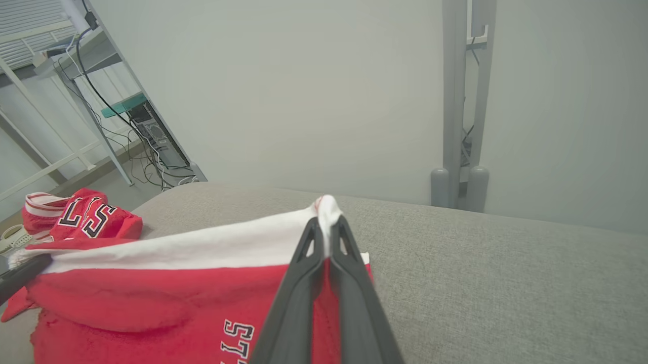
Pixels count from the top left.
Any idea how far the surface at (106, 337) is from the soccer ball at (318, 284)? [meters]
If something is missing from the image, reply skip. skip
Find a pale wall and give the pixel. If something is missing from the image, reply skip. (304, 91)
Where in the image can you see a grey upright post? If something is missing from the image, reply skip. (458, 101)
